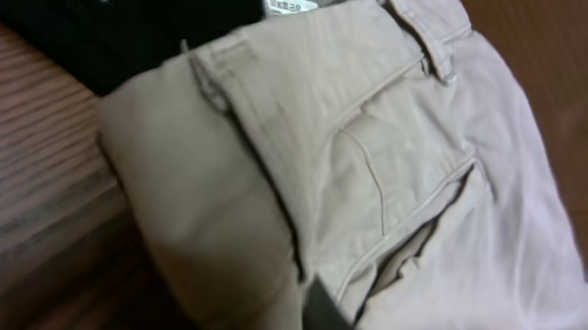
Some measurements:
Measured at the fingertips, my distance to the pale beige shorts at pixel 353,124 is 7.9cm.
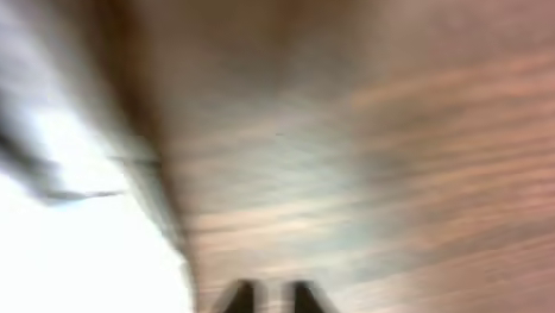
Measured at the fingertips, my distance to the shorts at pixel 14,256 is 13.0cm.
